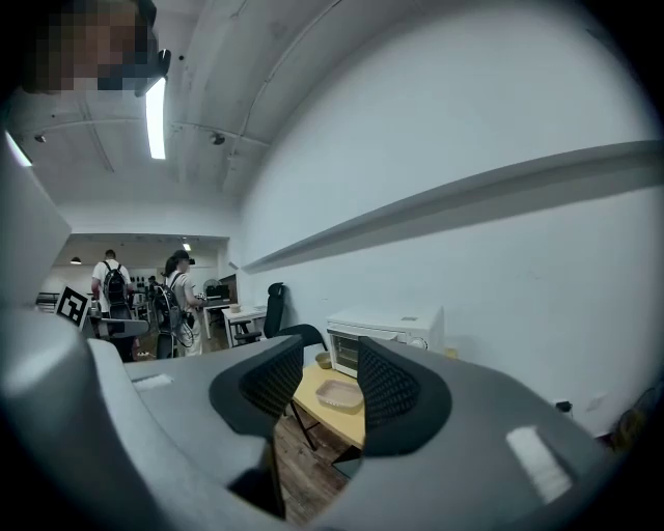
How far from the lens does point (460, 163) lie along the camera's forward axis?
0.489 m

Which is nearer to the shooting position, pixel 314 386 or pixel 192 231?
pixel 314 386

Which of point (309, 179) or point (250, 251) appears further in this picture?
point (250, 251)

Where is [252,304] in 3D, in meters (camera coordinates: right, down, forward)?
(-1.471, 0.810, 2.794)

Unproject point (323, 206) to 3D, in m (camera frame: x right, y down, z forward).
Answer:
(-0.044, -0.413, 1.129)

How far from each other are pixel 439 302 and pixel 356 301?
0.569 metres

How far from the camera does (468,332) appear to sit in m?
0.612

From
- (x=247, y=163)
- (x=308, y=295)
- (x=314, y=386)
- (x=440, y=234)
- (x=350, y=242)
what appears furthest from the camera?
(x=247, y=163)

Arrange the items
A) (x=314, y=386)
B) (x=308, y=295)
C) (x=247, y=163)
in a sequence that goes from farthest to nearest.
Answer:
(x=247, y=163) → (x=308, y=295) → (x=314, y=386)

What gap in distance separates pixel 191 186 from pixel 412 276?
424.7cm

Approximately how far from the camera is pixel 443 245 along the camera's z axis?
2.373ft

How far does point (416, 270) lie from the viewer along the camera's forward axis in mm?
832

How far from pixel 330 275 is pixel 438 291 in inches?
32.59

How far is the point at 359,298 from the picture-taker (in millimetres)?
1118

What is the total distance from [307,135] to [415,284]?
1.612 metres

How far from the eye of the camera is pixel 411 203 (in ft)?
2.539

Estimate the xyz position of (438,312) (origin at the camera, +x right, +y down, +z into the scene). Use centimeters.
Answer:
(44.4, 20.5, 54.7)

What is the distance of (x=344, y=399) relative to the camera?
509 millimetres

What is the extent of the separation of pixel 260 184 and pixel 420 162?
2258 millimetres

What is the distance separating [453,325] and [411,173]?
811mm

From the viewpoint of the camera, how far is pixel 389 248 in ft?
3.121

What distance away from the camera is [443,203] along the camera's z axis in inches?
27.97

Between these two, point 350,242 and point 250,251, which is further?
point 250,251
